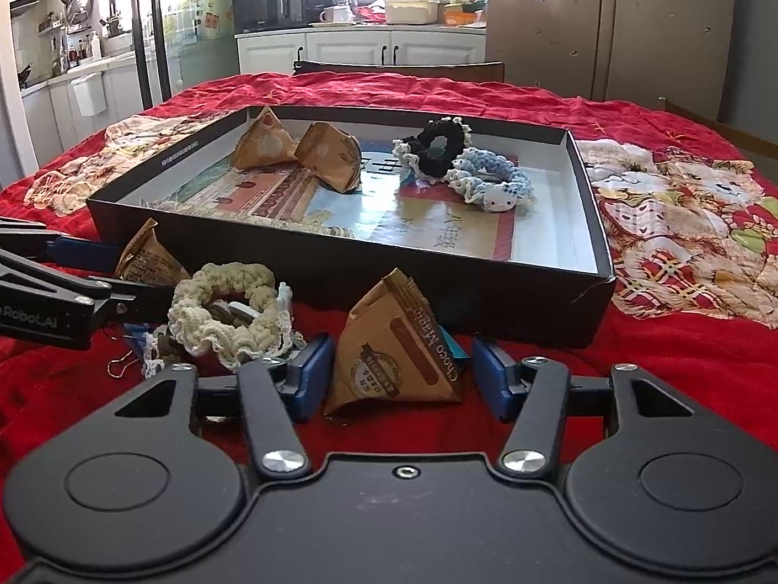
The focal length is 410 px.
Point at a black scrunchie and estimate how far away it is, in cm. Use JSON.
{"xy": [449, 129], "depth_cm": 32.3}
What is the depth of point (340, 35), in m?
1.777
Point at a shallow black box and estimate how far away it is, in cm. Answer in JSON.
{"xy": [547, 296], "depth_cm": 16.2}
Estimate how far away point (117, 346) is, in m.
0.167
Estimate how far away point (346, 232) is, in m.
0.249
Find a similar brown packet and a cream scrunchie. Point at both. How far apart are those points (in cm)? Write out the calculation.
Similar brown packet: pixel (394, 353), depth ≈ 14.2 cm
Cream scrunchie: pixel (271, 336), depth ≈ 15.9 cm
Gap across the image ≈ 5.1 cm
Depth gap = 15.9 - 14.2 = 1.7 cm
Total distance = sqrt(gap across the image^2 + depth gap^2) = sqrt(5.1^2 + 1.7^2) = 5.4 cm
